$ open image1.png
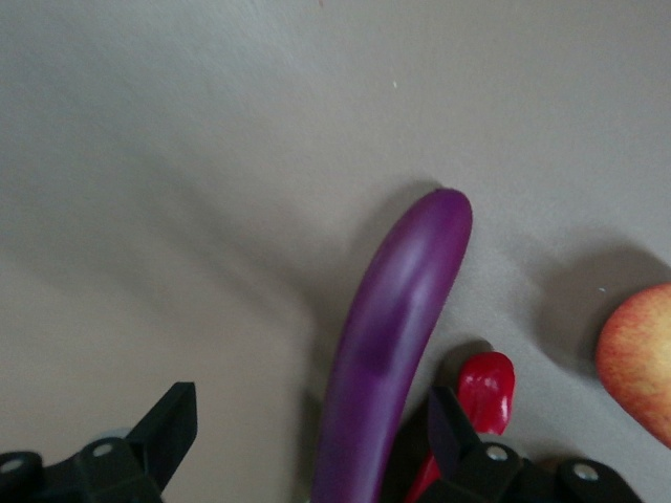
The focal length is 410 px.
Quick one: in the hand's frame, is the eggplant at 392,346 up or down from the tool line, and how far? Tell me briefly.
2.2 cm up relative to the gripper axis.
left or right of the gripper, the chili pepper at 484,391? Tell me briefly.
Pretty sure it's right.
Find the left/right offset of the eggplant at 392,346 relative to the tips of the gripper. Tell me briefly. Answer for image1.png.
Just about 3.4 cm right.
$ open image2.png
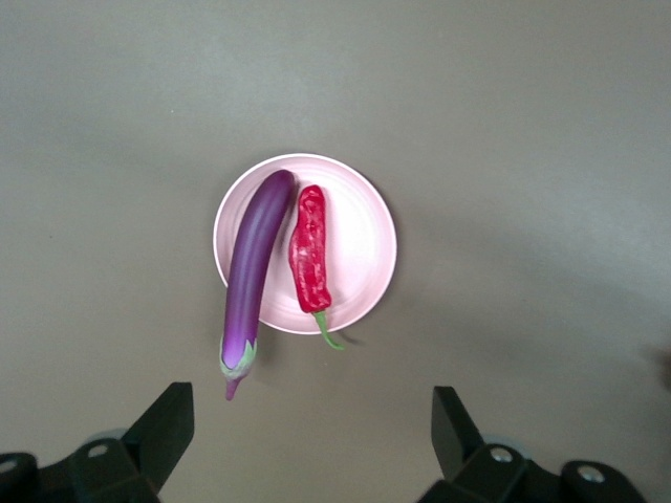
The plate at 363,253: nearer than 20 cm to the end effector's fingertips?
No
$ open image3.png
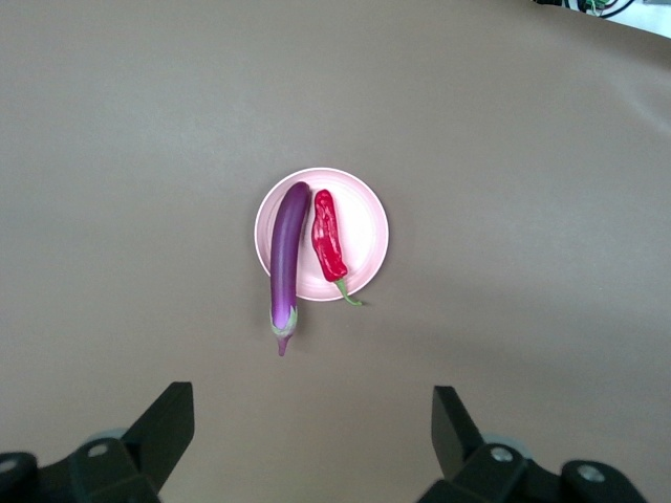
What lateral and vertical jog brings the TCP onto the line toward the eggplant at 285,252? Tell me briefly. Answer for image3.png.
Needs 6.5 cm left and 3.2 cm up to point at the eggplant at 285,252.
